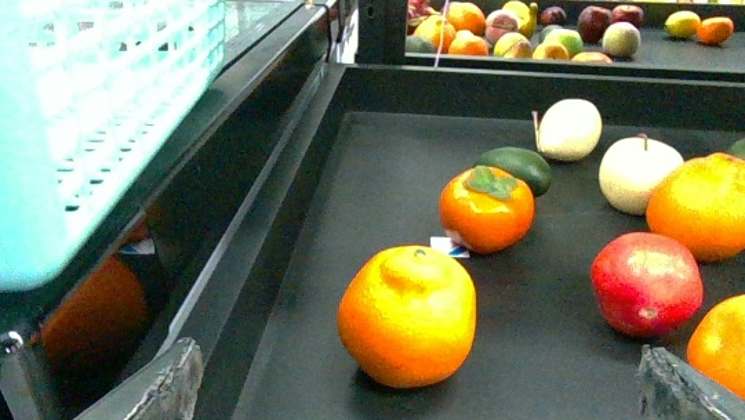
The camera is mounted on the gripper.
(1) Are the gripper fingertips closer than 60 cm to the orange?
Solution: yes
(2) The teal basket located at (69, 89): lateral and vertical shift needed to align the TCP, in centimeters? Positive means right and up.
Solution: -12.8, +1.6
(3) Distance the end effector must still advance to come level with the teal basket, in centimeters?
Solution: 14.1
